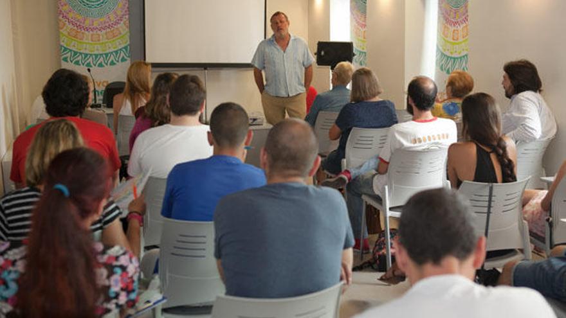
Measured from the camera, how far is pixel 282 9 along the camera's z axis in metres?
10.9

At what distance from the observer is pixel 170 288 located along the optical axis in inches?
103

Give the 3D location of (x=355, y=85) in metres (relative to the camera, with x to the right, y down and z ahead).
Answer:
(0.55, -0.56, 5.00)

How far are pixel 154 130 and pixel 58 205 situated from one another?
1.85 meters

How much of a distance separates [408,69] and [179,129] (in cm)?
550

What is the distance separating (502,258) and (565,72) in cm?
256

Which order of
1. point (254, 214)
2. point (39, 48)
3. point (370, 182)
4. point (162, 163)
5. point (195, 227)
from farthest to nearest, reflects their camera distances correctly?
point (39, 48)
point (370, 182)
point (162, 163)
point (195, 227)
point (254, 214)

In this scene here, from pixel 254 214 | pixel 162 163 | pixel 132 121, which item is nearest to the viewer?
pixel 254 214

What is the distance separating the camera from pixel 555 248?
9.79 ft

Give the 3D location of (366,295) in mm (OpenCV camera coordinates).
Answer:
(521, 852, 4129)

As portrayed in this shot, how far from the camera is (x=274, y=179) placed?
90.0 inches

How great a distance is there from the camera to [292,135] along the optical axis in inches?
90.7

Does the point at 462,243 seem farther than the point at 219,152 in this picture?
No

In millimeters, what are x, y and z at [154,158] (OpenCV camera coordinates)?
(-657, -3, 3365)

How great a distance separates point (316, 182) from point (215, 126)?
3.72m

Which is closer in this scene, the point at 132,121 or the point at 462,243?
the point at 462,243

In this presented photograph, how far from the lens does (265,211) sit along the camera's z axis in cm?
207

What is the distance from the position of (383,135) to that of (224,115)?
217 centimetres

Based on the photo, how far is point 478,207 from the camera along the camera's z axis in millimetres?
3400

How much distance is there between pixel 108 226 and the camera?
240 centimetres

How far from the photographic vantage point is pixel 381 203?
175 inches

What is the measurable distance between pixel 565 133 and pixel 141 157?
12.0 feet

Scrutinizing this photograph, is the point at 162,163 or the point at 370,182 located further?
the point at 370,182
